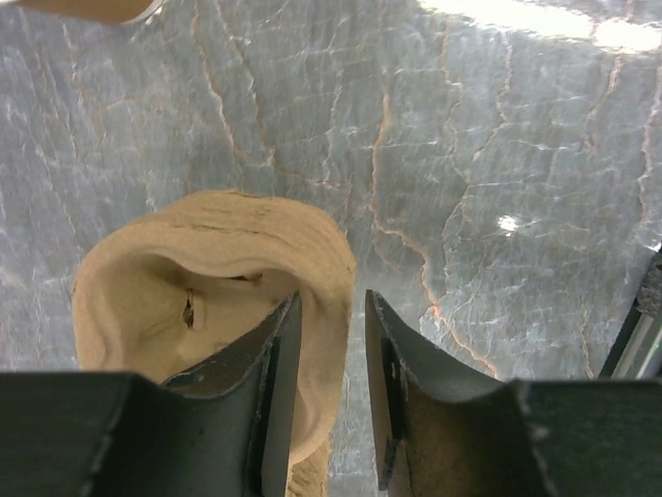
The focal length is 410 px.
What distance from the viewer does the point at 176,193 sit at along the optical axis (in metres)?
0.252

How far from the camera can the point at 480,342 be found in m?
0.269

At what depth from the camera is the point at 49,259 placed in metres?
0.270

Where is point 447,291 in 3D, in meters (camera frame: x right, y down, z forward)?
(0.071, 0.027, 0.260)

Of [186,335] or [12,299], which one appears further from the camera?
[12,299]

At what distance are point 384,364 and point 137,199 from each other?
0.222m

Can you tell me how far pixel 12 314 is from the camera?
11.22 inches

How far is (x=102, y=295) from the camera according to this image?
15.0cm

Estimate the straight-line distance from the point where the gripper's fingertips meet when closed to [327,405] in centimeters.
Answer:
4.4

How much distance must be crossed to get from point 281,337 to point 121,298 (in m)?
0.089

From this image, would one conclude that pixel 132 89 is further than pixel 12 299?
No

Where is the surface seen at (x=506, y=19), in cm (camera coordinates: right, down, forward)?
(9.0, -12.2, 21.3)

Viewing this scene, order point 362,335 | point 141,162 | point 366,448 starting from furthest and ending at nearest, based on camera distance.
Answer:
point 366,448 > point 362,335 > point 141,162

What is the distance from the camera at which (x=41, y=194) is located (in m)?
0.257

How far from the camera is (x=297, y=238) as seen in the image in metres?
0.152

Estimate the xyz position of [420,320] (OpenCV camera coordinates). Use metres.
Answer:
(0.055, 0.046, 0.267)

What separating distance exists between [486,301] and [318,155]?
14.1cm

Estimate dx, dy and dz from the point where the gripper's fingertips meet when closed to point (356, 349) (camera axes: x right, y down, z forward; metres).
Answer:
(0.015, 0.049, 0.128)

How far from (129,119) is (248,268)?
0.156 metres

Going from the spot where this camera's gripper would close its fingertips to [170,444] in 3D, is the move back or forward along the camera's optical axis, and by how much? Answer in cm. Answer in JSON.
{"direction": "back", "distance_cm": 10.9}

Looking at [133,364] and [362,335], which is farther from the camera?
[362,335]

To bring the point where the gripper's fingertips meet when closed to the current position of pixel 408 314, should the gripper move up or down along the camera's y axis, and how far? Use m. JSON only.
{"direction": "down", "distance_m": 0.023}

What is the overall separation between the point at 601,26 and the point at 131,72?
0.851 feet

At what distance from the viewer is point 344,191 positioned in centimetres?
24.5

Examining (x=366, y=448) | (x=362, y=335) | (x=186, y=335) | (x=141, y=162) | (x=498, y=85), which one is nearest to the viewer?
(x=186, y=335)

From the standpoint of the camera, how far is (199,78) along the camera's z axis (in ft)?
0.758
